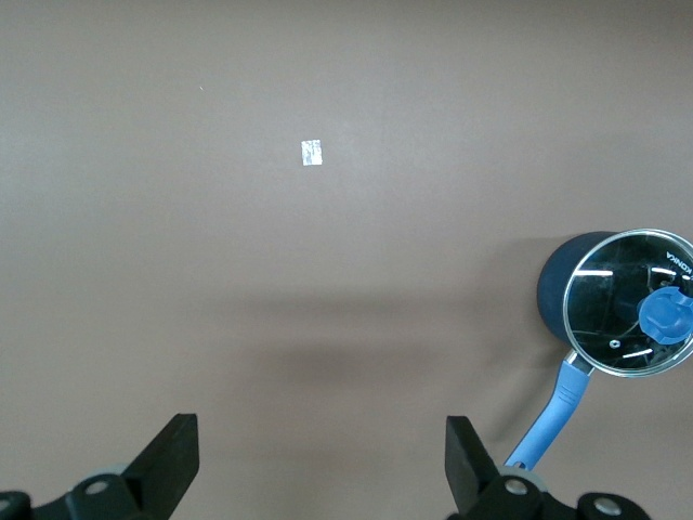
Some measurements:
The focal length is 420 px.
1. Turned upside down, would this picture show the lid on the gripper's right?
No
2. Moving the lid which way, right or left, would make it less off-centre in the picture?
Left
